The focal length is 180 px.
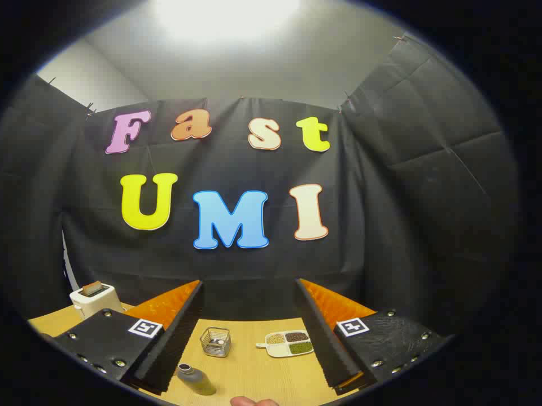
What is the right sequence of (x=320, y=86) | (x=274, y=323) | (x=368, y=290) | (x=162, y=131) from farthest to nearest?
(x=320, y=86)
(x=162, y=131)
(x=368, y=290)
(x=274, y=323)

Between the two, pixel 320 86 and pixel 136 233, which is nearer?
pixel 136 233

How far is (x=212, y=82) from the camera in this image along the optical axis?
3.336ft

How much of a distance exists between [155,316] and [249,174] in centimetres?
80.9

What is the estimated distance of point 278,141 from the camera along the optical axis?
3.025 feet

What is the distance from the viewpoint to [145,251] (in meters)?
0.688

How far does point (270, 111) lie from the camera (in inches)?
38.15

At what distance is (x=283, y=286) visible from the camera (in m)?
0.746

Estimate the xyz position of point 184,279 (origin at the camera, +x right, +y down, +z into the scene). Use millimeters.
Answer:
(-377, 395, 694)

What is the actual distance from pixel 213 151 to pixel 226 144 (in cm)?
7.9

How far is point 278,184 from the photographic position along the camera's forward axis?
33.81 inches

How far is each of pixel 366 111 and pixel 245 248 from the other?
3.416 ft

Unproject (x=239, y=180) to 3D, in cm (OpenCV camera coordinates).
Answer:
(-14.1, -11.8, 83.1)

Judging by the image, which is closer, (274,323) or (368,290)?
(274,323)

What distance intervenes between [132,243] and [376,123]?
1386mm

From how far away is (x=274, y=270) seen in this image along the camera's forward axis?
0.761 m

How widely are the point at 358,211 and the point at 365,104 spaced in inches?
27.51

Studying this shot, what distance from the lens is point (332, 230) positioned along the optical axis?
82.3 cm

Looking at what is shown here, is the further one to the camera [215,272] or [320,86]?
[320,86]

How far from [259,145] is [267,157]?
8.8 centimetres

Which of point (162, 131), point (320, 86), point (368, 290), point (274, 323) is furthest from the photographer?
point (320, 86)

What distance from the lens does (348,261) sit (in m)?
0.779

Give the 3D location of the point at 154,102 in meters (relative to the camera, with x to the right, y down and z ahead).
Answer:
(-0.722, -0.766, 0.852)
